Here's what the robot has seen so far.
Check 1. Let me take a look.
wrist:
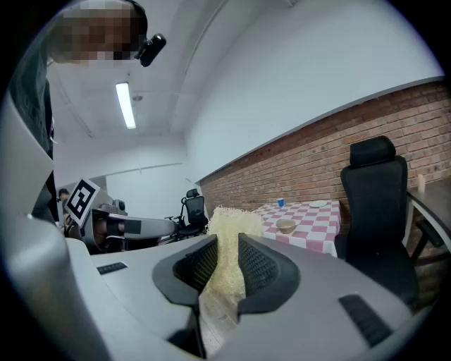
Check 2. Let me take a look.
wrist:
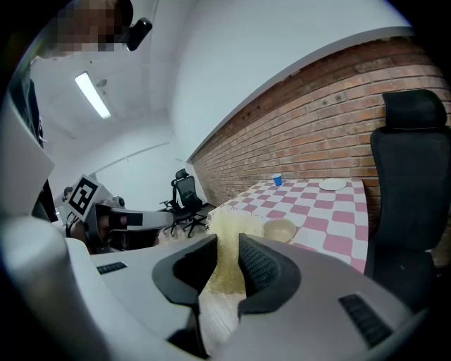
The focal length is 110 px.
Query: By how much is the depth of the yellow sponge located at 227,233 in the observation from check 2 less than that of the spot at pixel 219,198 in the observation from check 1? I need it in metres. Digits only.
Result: 2.35
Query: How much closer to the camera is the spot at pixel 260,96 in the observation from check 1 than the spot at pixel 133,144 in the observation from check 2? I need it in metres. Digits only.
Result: 1.37
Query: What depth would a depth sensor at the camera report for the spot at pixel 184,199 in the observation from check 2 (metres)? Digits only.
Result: 2.19
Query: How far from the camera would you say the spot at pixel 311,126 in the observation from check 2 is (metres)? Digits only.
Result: 0.52
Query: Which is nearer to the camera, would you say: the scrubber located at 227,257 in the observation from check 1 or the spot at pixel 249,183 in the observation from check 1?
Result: scrubber located at 227,257 in the observation from check 1
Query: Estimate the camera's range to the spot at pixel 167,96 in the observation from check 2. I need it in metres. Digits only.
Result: 2.18
